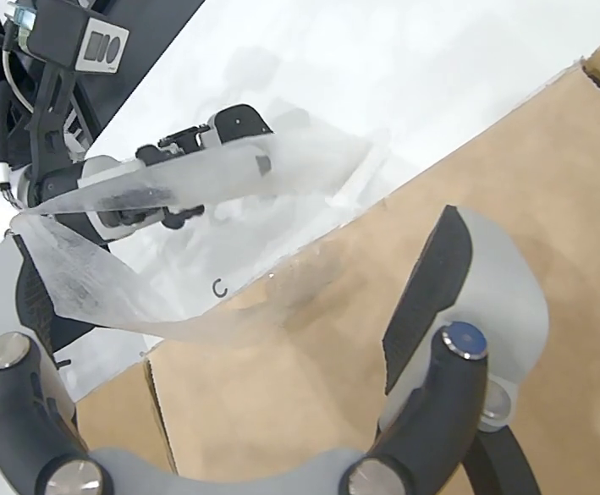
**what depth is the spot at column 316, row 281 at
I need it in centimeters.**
17.4 centimeters.

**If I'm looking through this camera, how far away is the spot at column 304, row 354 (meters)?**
0.178 meters.

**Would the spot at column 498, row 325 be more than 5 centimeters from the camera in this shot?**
Yes.

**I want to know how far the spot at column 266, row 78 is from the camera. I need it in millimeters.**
373 millimeters.

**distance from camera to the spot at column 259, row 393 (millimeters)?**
190 millimeters.

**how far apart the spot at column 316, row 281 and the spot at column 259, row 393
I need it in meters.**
0.058 meters.

